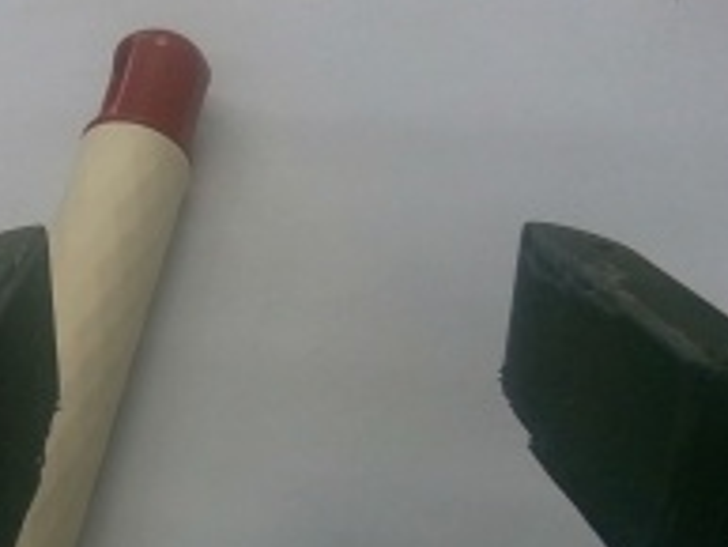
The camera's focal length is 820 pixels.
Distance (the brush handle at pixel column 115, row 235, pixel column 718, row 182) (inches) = 5.0
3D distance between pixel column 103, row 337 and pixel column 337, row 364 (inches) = 1.8
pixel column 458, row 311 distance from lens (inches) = 6.6
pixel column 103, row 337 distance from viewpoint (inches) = 5.8
